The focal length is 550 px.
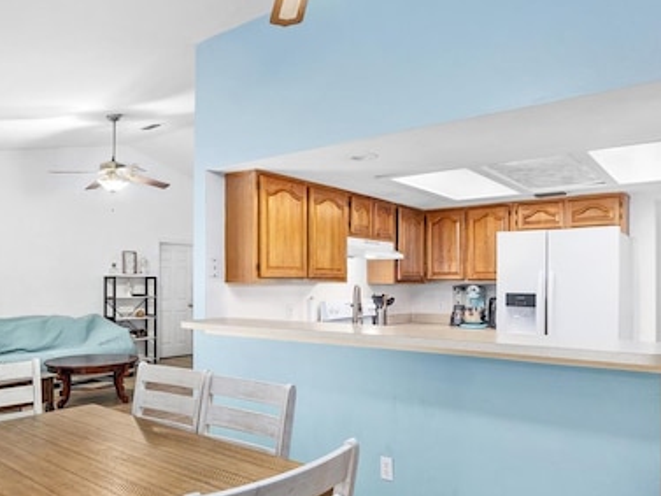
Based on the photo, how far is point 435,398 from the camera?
2.43 meters

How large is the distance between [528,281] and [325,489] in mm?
3538

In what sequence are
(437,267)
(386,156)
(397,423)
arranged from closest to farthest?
(397,423) → (386,156) → (437,267)

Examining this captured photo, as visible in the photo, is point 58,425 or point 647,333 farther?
point 647,333

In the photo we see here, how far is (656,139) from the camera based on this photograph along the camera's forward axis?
2559mm

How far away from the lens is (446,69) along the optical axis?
92.8 inches

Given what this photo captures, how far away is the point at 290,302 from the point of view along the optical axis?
13.1 ft

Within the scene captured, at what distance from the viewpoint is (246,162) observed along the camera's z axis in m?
3.15

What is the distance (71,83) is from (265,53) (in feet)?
5.73

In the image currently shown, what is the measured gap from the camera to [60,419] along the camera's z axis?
2080 millimetres

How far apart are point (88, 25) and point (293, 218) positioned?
1.56 meters

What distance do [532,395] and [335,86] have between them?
1672mm

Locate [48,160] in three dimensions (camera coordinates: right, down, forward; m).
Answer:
(-3.76, -1.15, 7.39)

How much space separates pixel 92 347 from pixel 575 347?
235 inches

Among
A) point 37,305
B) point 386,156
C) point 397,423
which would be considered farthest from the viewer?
point 37,305

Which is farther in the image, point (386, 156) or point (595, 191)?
point (595, 191)

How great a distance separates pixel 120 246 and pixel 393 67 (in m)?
6.45

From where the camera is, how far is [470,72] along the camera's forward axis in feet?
7.50

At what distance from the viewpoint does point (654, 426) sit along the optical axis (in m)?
1.90

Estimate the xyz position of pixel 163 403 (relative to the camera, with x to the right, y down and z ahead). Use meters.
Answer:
(-0.66, 0.62, 2.13)

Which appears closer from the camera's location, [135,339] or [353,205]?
[353,205]

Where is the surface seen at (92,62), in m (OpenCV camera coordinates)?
(-1.50, -1.16, 3.54)

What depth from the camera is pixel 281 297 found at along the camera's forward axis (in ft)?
12.9
